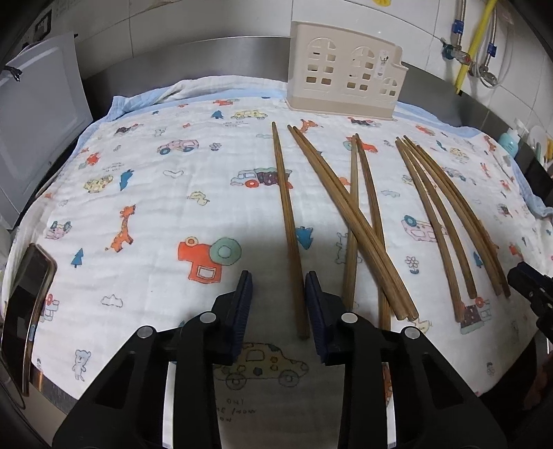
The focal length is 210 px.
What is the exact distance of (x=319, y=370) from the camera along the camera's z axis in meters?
0.096

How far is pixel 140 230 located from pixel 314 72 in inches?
11.26

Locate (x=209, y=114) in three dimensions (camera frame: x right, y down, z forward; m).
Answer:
(-0.101, -0.158, 0.270)

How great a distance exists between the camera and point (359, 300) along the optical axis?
0.123 meters

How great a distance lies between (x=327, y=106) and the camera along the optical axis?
285mm

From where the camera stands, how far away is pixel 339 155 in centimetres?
21.9

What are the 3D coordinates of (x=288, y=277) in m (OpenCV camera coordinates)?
(0.006, 0.034, 0.131)

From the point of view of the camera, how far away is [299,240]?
149 mm

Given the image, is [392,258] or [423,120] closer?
[392,258]

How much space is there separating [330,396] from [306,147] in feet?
0.714

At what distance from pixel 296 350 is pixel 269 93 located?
377mm

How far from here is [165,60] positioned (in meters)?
0.275

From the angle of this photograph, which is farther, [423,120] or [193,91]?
[423,120]

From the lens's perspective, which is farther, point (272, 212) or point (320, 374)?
point (272, 212)

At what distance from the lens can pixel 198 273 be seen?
5.03 inches

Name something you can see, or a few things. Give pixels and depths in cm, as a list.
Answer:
- printed cloth (156, 193): 16.9 cm

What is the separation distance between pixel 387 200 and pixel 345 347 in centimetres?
15.6

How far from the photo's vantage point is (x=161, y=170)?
0.189m
